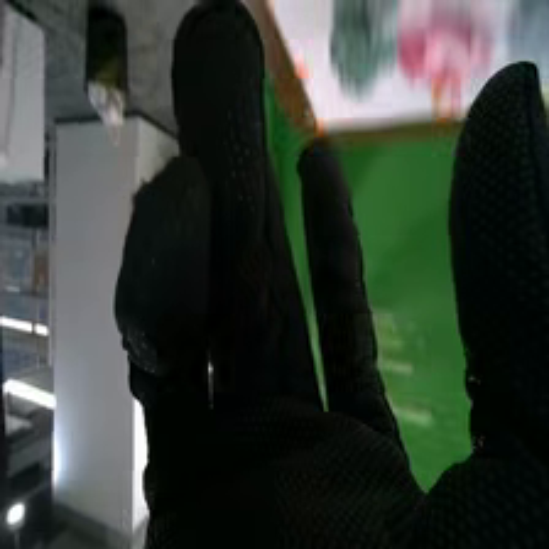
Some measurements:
distance to the surface at 131,469 minus distance to the surface at 113,57: 99 cm.
the surface at 109,408 camera range: 266 cm.
the surface at 109,408 / the surface at 167,96 distance: 175 cm.
depth of the surface at 84,469: 270 cm.
measured depth of the surface at 167,96: 235 cm.
distance between the surface at 133,153 and the surface at 79,302: 100 cm.
estimated depth of the surface at 133,153: 259 cm.
